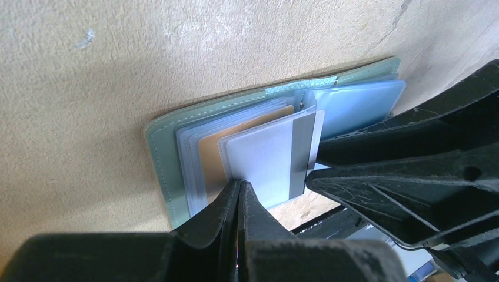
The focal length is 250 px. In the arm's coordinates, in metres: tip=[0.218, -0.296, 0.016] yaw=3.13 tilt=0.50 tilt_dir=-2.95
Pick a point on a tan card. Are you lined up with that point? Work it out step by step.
Tan card: at (213, 173)
Spot straight below the gripper: (231, 170)
Offset right in the picture ≈ -0.014 m
Offset up in the picture ≈ 0.017 m
Picture right, in the arm's axes = (cos(yaw), sin(yaw)) = (cos(3.13), sin(3.13)) = (-1.000, 0.012)
Picture up, in the arm's axes = (-sin(yaw), cos(yaw)) = (-0.012, -1.000)
Move = offset right × picture right + offset up × picture up = -0.014 × (-1.000, 0.012) + 0.017 × (-0.012, -1.000) = (0.014, -0.017) m
Goal = tip + move = (0.218, -0.296) + (0.014, -0.017) = (0.232, -0.313) m
Length of the move = √(0.014² + (-0.017)²) = 0.022 m
Lined up (within 0.02 m)? 0.022 ≥ 0.02, so no
